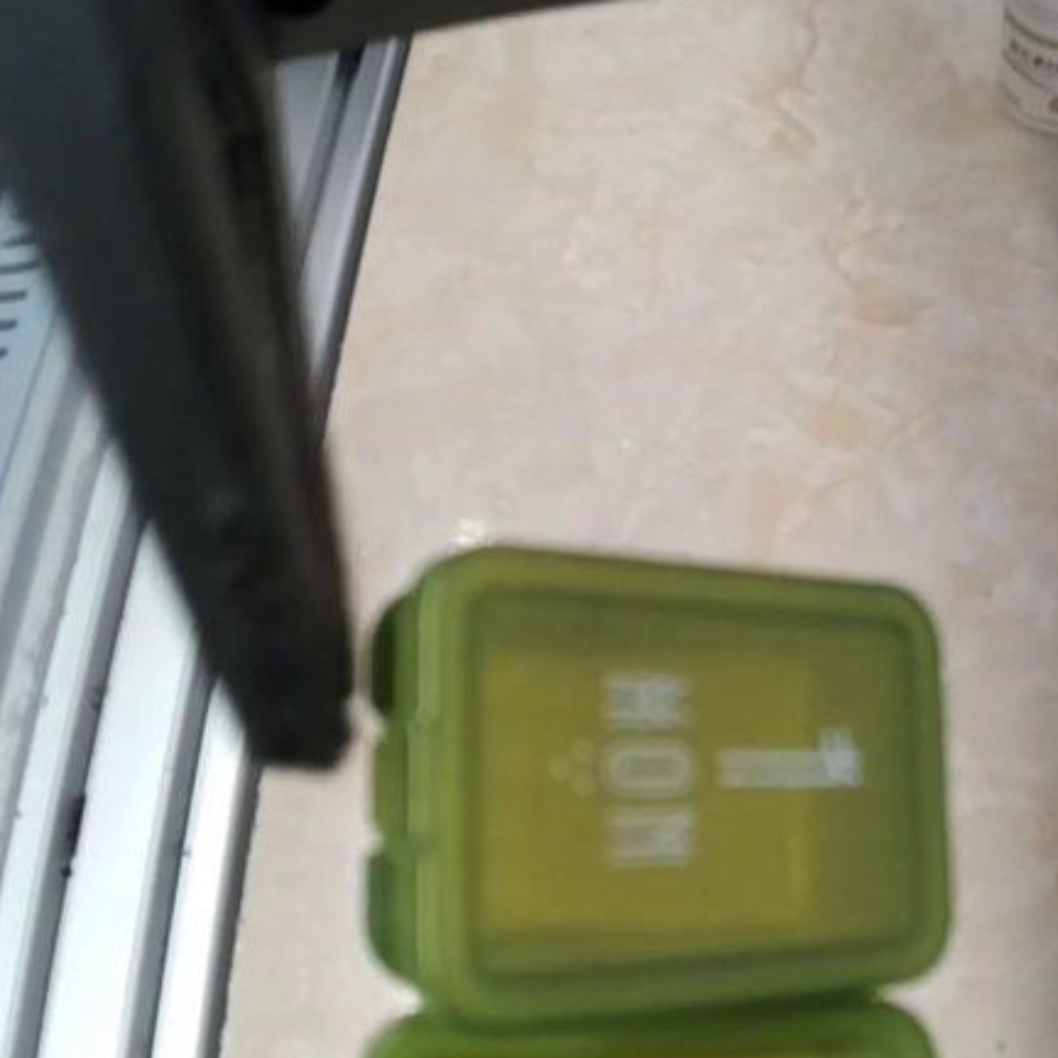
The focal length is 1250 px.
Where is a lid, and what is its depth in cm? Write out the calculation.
Position in the image: (662, 777)
Endpoints: (378, 784), (944, 784)
Size in the image = 944 - 378 = 566 px
Physical size ≈ 4.0 cm
Depth = focal length × physical size / size in the image = 1250 × 4.0 / 566 = 8.8 cm
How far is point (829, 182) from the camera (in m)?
0.325
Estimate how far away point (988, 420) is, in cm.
28.7
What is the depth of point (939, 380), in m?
0.293
